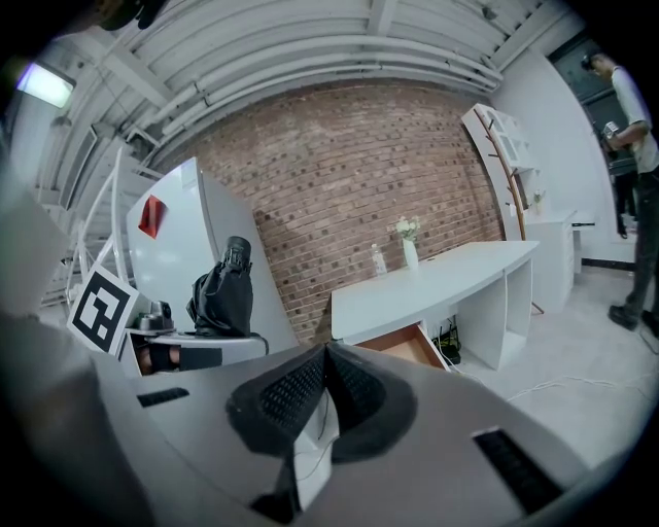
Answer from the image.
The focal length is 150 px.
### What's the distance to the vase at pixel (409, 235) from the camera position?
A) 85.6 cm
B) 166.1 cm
A

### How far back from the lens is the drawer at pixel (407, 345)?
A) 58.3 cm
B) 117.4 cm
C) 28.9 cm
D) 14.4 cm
A

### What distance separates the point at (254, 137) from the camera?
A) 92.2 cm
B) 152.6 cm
A

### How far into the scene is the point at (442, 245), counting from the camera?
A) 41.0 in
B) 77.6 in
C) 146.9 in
A

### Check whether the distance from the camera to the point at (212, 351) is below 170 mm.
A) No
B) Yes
B

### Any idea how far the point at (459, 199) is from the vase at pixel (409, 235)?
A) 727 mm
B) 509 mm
A

